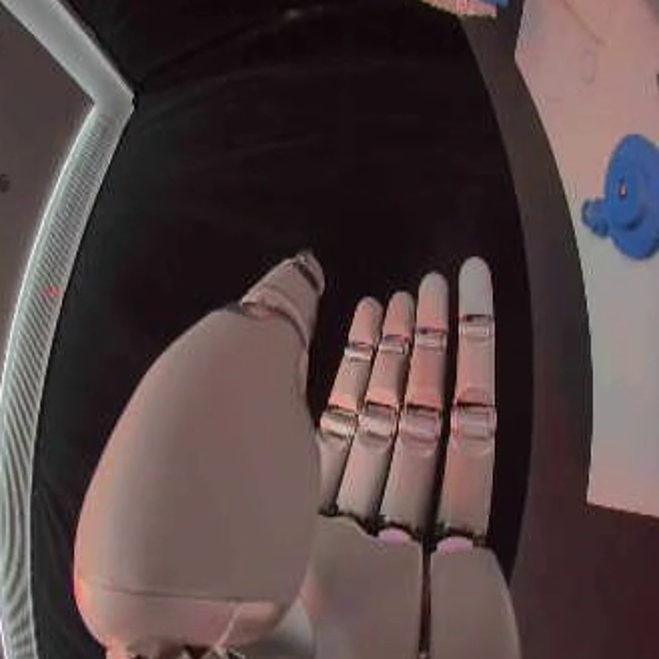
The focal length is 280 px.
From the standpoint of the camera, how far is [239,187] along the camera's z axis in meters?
0.74

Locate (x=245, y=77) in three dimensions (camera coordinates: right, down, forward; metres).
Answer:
(-0.304, -0.844, 0.906)

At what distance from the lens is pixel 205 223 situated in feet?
2.40

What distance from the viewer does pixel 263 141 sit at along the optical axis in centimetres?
76.6

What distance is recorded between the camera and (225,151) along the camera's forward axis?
2.638 ft

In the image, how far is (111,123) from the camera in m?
1.02

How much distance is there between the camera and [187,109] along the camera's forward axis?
3.149ft

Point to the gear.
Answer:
[635,197]

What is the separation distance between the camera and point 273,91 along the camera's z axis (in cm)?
82.7

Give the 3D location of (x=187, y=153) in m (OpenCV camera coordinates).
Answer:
(-0.515, -0.554, 0.860)

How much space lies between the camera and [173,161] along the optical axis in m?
0.87
